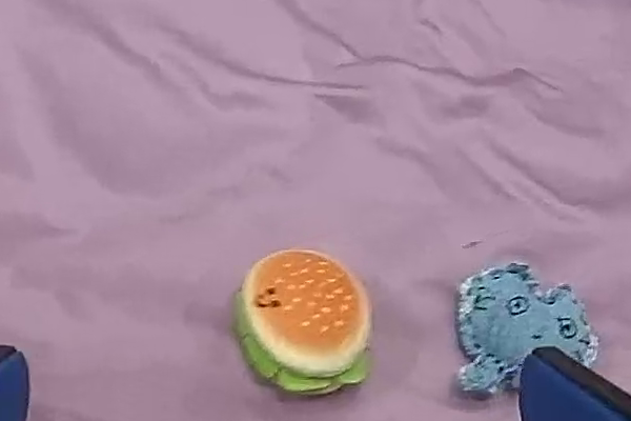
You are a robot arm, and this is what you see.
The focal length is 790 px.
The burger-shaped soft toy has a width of 5 cm.
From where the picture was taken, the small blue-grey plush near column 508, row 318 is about 32 cm away.
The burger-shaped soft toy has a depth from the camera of 30 cm.
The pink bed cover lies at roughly 37 cm from the camera.
